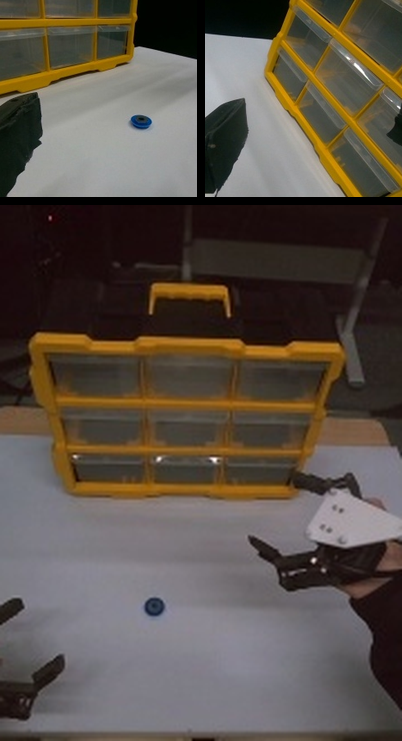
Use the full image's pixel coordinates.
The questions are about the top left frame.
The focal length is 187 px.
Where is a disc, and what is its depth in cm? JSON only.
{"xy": [141, 120], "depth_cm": 26.0}
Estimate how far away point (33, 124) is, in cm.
8.4
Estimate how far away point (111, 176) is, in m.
0.18
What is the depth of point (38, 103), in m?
0.09
